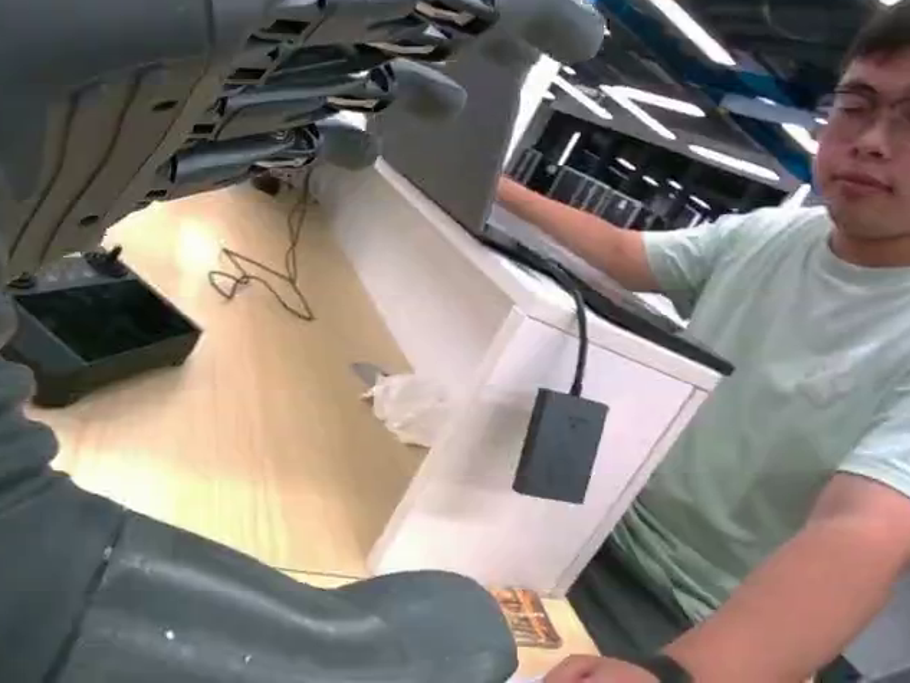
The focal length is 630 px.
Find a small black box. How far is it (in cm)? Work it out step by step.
Pixel: (567, 417)
Edges: (547, 497), (574, 397)
Span in the image = √((574 - 547)² + (497 - 397)²) = 104 px
Physical span ≈ 6.5 cm
Distance = focal length × physical span / span in the image = 630 × 6.5 / 104 = 39.4 cm
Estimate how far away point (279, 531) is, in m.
0.453
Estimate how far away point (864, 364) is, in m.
0.603
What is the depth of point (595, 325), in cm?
41.7
